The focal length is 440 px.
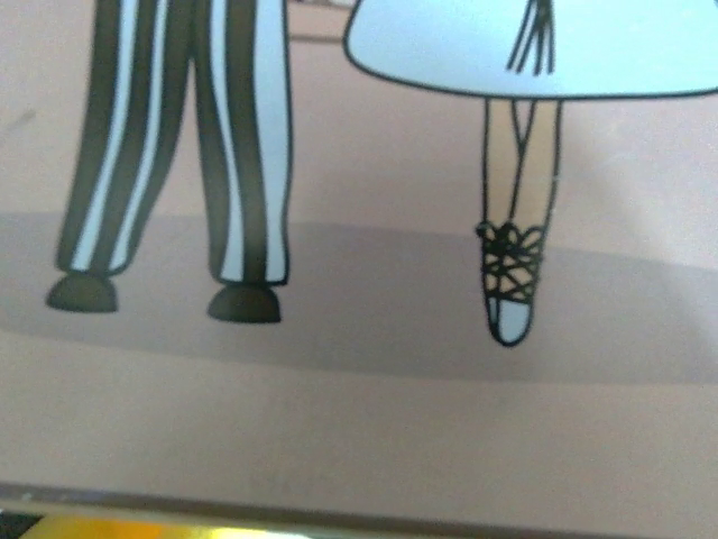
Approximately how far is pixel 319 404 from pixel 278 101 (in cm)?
2.7

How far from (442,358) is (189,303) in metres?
0.02

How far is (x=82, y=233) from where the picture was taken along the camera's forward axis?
0.126 feet

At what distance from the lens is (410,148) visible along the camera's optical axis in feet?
0.13

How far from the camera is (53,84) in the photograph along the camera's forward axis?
3.9cm

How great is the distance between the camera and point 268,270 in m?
0.04

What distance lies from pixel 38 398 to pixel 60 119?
0.080 feet

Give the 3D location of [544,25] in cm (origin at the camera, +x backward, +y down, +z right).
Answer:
(-3.9, -2.2, 1.7)

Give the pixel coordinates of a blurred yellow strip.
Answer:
(146, 528)

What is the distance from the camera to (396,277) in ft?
0.13

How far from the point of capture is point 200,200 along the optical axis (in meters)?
0.04

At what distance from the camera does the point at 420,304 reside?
0.04 meters

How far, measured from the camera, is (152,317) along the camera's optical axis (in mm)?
38

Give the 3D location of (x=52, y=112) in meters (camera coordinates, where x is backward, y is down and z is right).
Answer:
(-0.039, -0.014, -0.027)
